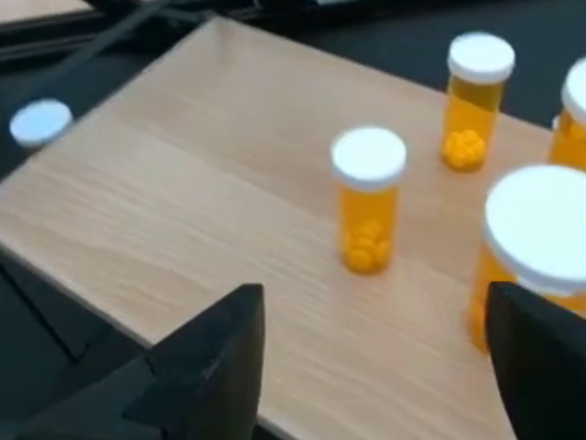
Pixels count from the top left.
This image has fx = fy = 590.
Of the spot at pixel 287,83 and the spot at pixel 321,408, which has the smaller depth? spot at pixel 321,408
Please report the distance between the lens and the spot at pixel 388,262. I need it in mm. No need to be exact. 243
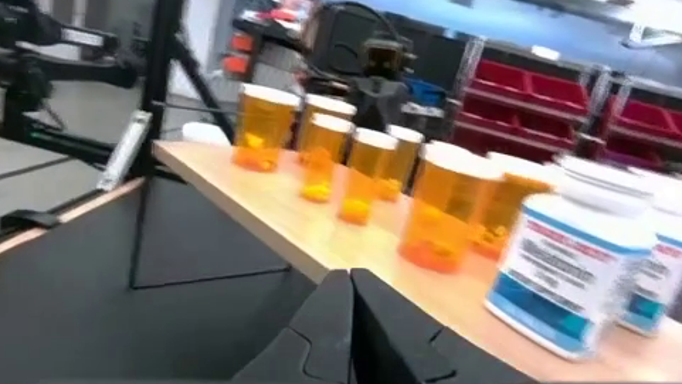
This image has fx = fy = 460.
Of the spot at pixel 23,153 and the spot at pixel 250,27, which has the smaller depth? spot at pixel 250,27
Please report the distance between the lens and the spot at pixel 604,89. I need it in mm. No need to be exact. 3926
